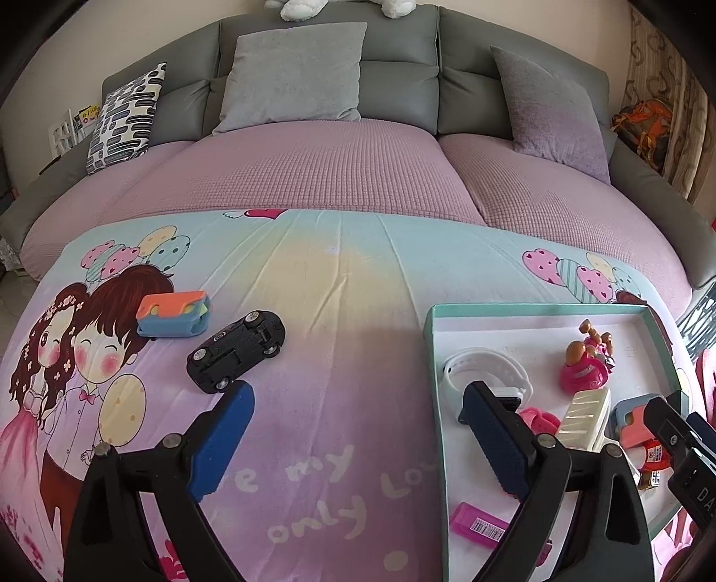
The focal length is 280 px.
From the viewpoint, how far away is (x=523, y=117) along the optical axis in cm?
49.9

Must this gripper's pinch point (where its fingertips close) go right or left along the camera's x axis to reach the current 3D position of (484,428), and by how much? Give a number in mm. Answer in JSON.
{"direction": "right", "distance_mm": 47}

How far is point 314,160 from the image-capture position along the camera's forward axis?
0.402m

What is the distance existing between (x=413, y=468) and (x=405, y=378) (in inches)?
2.41

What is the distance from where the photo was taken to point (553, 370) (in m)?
0.175

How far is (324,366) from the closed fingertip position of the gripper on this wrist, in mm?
59

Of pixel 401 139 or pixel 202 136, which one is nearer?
pixel 401 139

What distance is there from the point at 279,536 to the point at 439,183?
460 mm

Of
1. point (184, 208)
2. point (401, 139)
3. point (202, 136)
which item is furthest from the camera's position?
point (202, 136)

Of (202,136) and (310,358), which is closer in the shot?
(310,358)

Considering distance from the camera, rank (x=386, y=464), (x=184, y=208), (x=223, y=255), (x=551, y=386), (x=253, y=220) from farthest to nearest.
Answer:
(x=184, y=208) > (x=253, y=220) > (x=223, y=255) > (x=551, y=386) > (x=386, y=464)

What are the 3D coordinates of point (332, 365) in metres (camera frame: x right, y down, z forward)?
(-0.016, 0.039, 0.185)

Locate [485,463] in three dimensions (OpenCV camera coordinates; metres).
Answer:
(0.081, 0.097, 0.139)

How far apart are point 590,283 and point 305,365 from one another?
0.326 m

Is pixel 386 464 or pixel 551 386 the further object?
pixel 551 386

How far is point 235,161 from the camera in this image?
0.416m

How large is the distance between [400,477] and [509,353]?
12.3 centimetres

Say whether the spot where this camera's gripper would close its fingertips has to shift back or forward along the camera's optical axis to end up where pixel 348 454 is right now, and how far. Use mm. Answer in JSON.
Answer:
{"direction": "forward", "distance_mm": 19}

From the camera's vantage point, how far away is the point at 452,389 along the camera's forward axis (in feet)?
0.489

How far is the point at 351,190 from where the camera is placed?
353 millimetres

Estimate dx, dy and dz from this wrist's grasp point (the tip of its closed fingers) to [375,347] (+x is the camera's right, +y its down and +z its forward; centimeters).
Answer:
(1.4, -0.7, 6.4)

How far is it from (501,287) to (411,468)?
178 millimetres

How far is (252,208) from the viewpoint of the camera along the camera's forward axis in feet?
1.128

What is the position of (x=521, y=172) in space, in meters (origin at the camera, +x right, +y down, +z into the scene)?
(0.334, -0.275, 0.434)

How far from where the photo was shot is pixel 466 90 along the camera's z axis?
1.921 ft

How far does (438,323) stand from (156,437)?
22.2 centimetres

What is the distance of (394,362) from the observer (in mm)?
188
